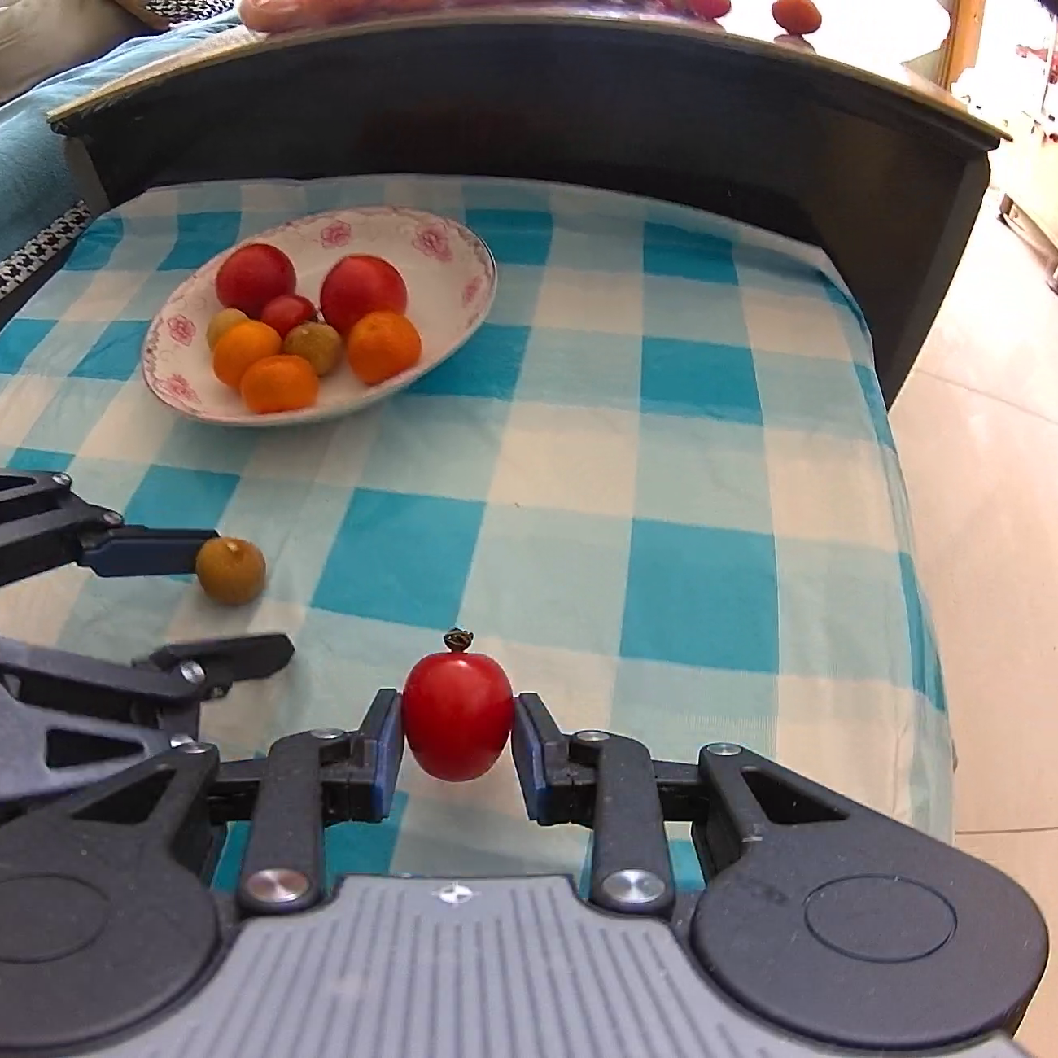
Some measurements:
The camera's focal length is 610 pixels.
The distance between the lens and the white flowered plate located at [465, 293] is 27.9 cm.
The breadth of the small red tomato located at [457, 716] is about 3.0 cm.
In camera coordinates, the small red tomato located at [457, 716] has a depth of 13.4 cm.
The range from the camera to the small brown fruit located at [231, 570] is 21.0 cm.
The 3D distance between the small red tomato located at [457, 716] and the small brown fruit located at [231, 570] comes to 11.7 cm.
